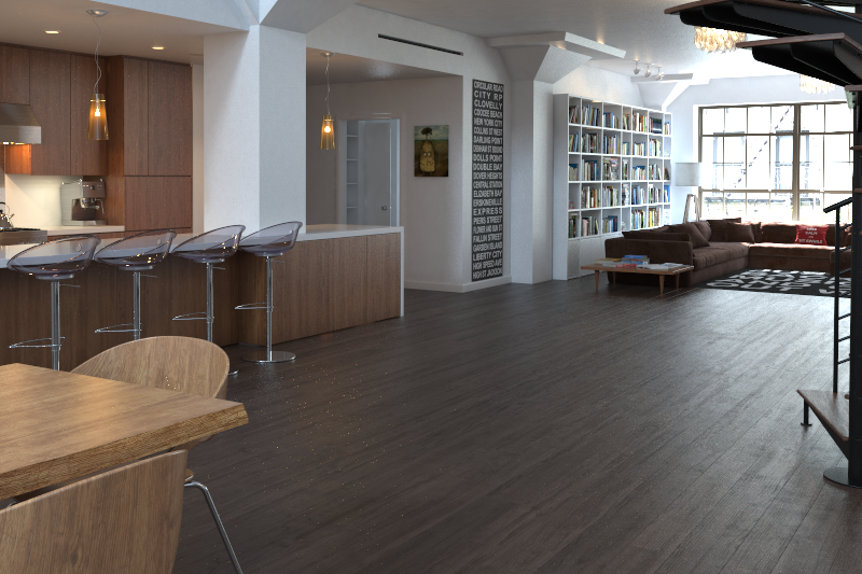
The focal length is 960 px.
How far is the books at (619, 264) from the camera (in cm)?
1145.2
